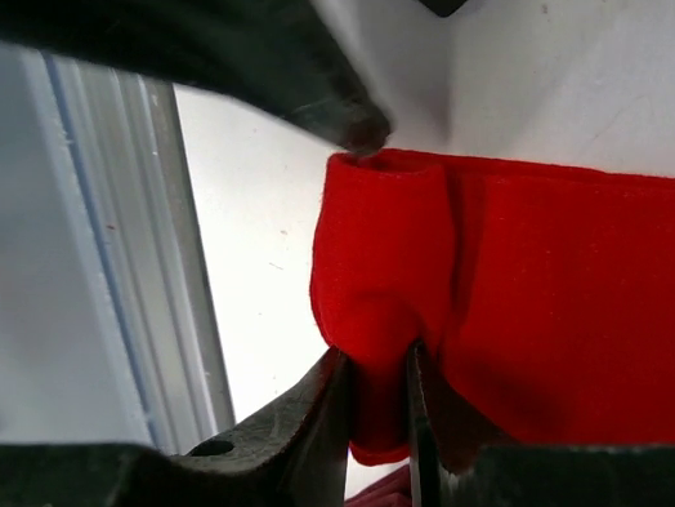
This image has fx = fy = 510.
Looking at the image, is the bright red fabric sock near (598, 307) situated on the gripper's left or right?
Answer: right
